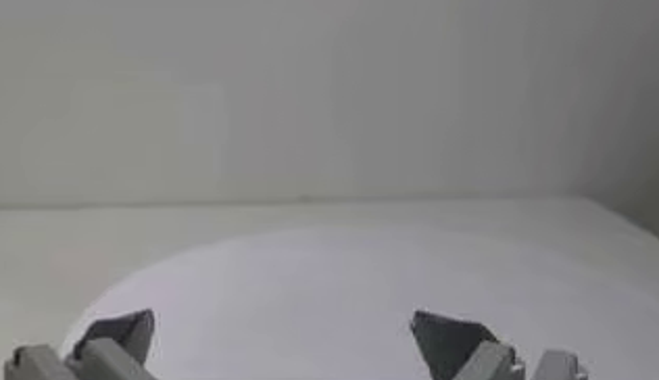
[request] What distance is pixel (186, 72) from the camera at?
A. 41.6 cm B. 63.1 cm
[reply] B.
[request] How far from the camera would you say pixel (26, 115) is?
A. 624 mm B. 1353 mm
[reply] A.
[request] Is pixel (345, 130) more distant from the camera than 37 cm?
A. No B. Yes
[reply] B.
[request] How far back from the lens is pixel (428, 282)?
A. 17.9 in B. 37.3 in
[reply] A.
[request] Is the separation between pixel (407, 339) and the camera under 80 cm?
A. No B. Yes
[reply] B.
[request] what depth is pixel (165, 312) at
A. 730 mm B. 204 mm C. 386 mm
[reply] C.
